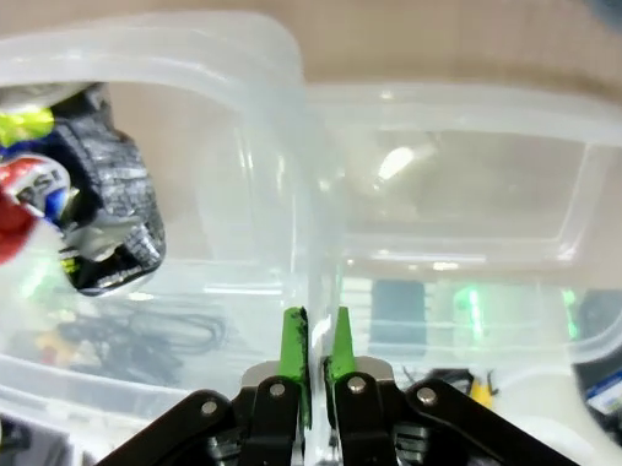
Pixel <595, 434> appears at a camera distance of 37 cm.
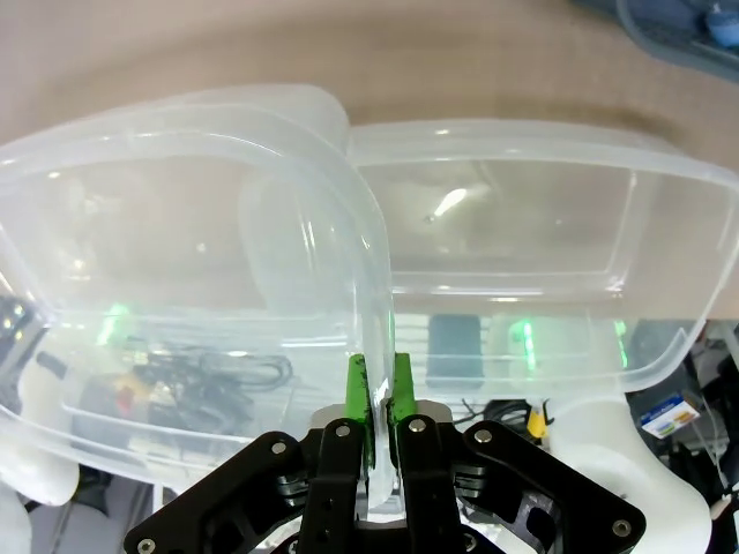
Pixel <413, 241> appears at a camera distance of 35 cm.
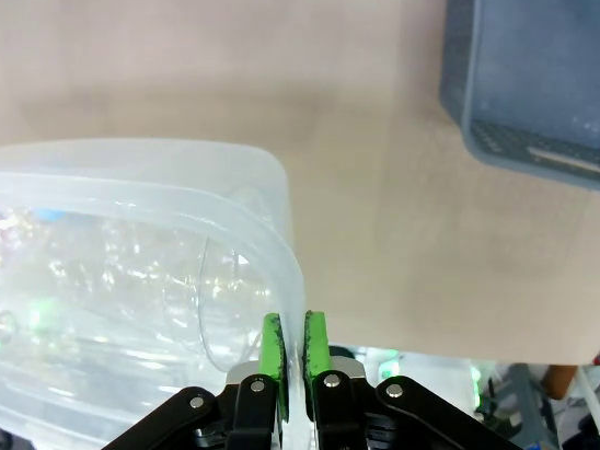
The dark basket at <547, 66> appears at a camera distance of 30 cm.
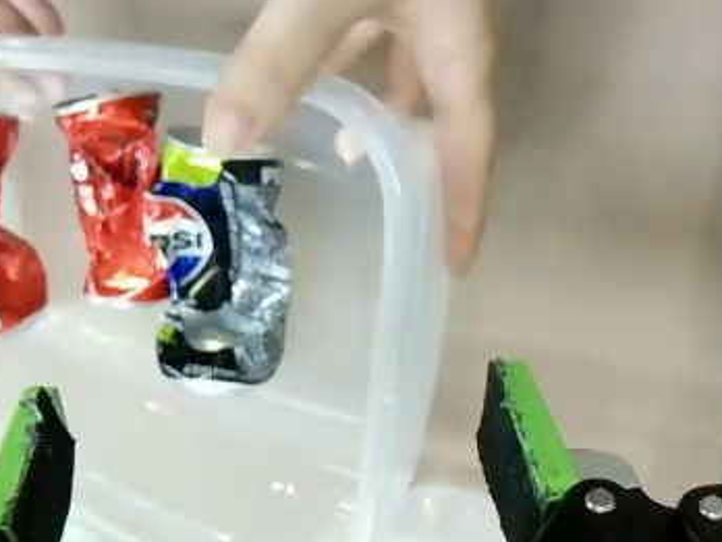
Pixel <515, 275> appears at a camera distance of 40 cm.
